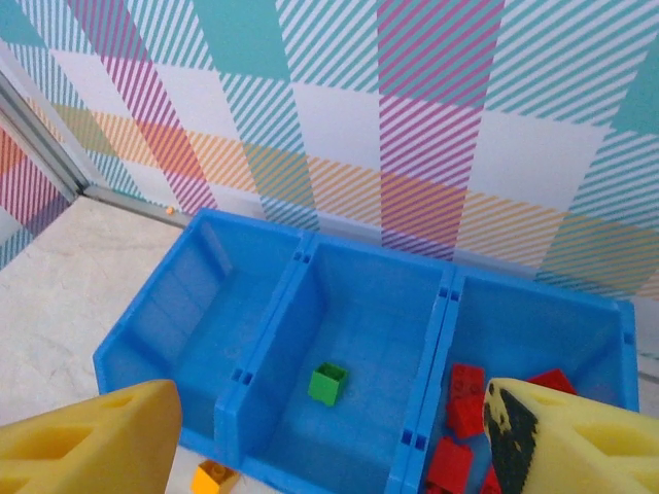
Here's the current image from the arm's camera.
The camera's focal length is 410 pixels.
Say how far the blue tray located at (195, 309) is from the spot at pixel (278, 268). (in cm) Tell me briefly. -> approx 11.7 cm
What's the z-distance of the spot at pixel (212, 56) from the camera? (in cm) Tell me briefly. -> Maybe 39.7 cm.
What is the depth value of the blue tray located at (195, 309)? (in cm) Tell me briefly. -> About 51.0 cm from the camera.
I'd like the distance from the camera to the spot at pixel (65, 116). (in cm) Tell me briefly. -> 61.3 cm.
For the spot at pixel (278, 268) and the spot at pixel (588, 344), which is farther from the camera? Answer in a sentence. -> That would be the spot at pixel (278, 268).
Is the spot at pixel (625, 390) less than 24 cm out from the lens? (Y/N) -> N.
The spot at pixel (421, 281): more than 95 cm from the lens or not? (Y/N) -> N.
Looking at this photo, what's the depth of the spot at pixel (322, 424)? (in cm) Tell me briefly. -> 42.4 cm, roughly.
